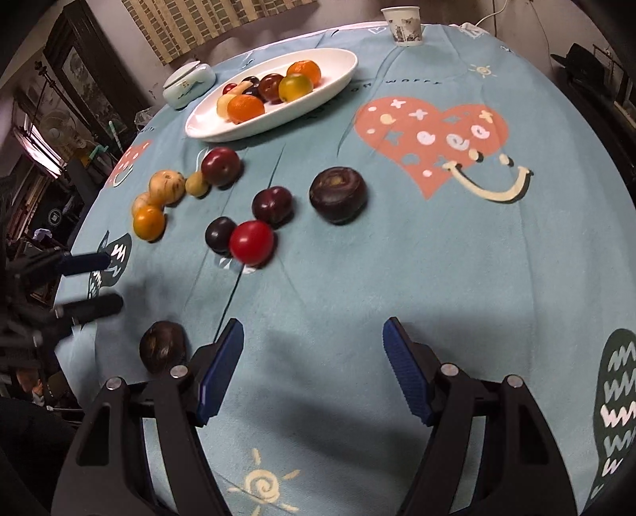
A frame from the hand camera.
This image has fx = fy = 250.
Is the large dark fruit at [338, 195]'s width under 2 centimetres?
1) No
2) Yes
1
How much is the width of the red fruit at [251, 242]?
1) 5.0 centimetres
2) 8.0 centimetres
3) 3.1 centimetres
3
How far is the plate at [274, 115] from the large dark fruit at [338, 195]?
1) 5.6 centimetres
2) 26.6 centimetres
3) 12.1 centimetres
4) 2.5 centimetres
3
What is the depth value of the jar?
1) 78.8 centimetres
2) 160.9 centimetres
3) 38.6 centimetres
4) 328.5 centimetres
3
